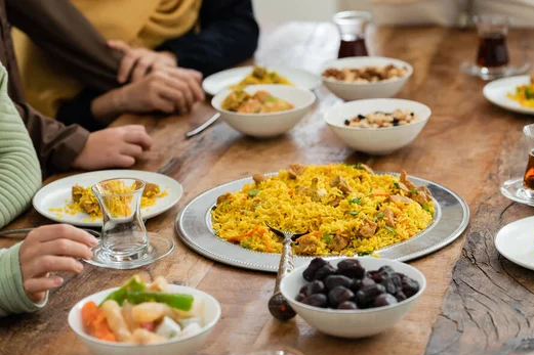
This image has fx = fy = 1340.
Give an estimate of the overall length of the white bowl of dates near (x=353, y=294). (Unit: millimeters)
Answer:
~152 millimeters.
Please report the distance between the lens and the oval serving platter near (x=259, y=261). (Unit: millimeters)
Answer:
~1657 millimeters.
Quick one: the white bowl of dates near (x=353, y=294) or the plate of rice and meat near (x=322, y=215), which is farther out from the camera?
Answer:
The plate of rice and meat.
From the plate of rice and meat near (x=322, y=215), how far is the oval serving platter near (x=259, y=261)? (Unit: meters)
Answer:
~0.114 meters.
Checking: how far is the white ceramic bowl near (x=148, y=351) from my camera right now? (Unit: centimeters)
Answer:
~137.6 centimeters.
